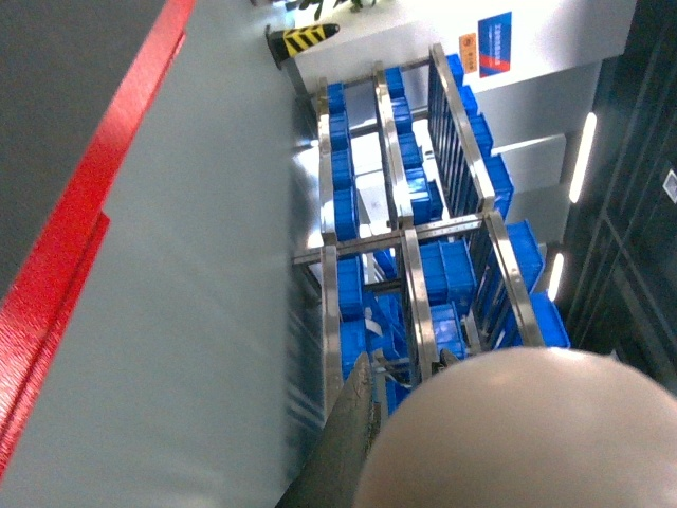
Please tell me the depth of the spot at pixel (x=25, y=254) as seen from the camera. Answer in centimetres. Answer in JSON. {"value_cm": 22.0}
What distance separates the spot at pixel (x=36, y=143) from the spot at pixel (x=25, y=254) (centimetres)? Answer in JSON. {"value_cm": 7.1}
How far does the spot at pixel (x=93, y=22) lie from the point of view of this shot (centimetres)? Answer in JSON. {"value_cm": 31.0}
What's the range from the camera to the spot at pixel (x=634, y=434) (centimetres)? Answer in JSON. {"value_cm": 6.5}
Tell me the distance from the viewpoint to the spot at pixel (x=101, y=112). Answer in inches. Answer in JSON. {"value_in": 11.7}
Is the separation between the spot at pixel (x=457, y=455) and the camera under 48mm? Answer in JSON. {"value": false}
